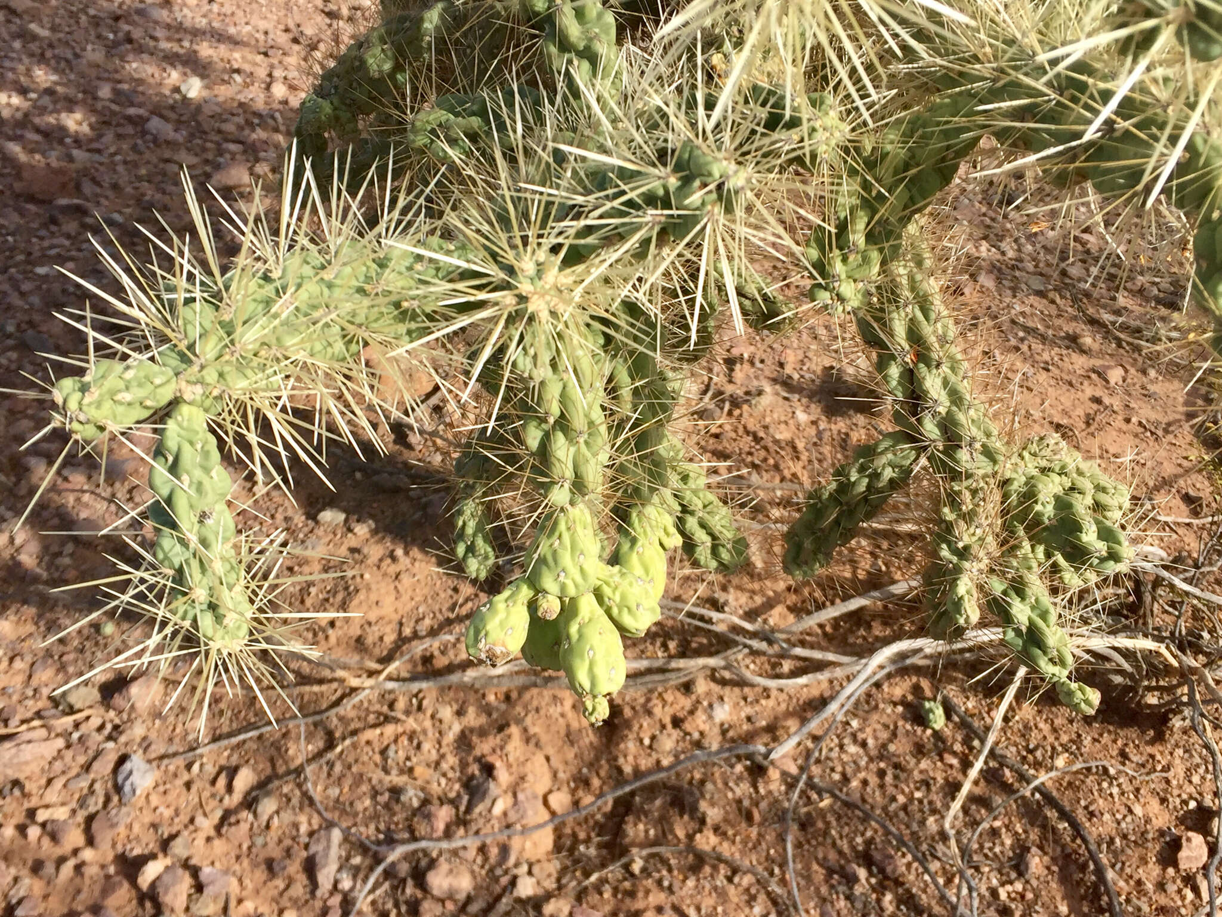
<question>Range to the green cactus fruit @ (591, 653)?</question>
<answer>38.0 centimetres.</answer>
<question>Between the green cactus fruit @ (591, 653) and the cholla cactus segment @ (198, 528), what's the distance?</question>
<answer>11.9 centimetres.</answer>
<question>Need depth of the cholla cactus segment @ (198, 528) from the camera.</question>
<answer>36.2 centimetres.</answer>
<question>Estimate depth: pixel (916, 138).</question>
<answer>37.5 centimetres.</answer>
